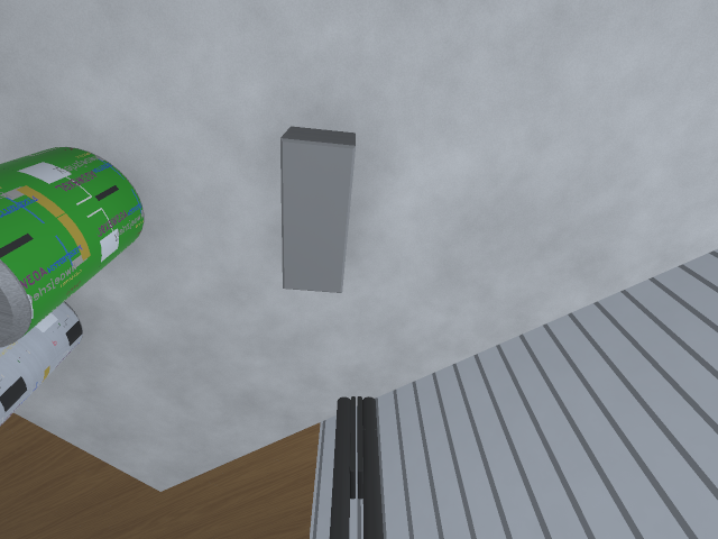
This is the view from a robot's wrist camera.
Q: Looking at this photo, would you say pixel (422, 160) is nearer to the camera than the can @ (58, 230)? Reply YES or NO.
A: NO.
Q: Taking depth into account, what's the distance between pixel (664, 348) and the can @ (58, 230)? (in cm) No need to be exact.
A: 72 centimeters.
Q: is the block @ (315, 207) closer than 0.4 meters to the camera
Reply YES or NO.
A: YES.
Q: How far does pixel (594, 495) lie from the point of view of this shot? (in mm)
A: 452 millimeters.
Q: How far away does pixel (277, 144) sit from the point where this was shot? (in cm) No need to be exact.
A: 23 centimeters.
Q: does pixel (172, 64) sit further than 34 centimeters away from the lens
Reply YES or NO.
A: NO.
